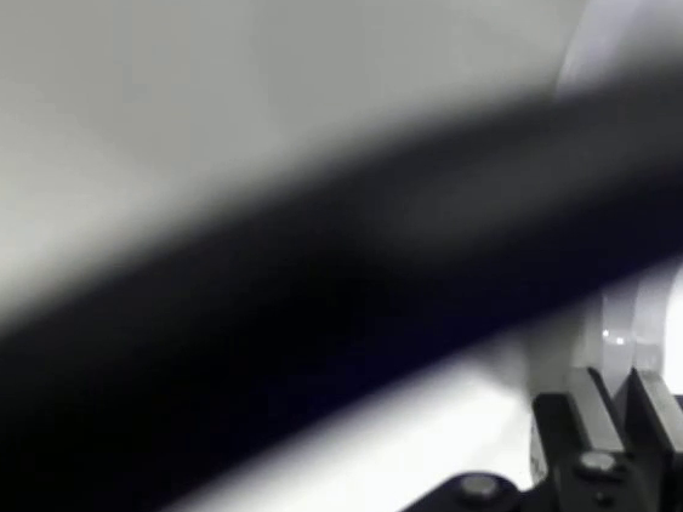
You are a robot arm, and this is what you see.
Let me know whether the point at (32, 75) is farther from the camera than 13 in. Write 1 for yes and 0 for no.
0
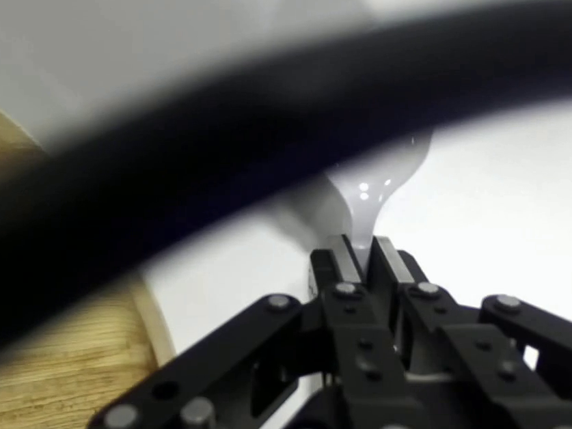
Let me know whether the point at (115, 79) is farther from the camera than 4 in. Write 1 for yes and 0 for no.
1
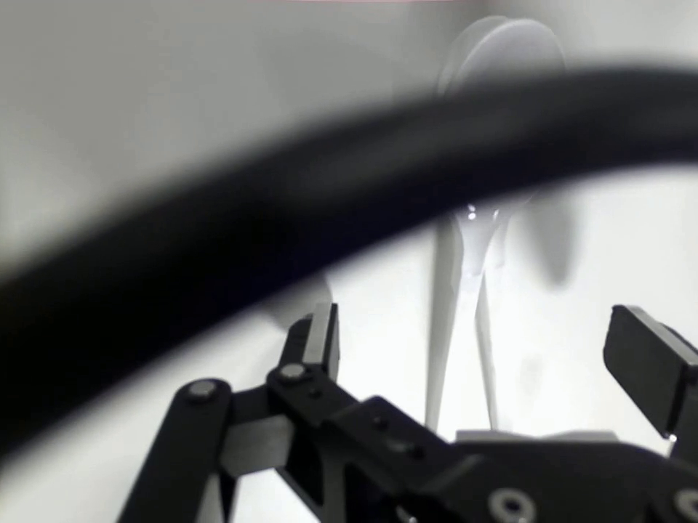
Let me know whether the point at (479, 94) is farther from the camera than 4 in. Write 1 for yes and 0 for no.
1
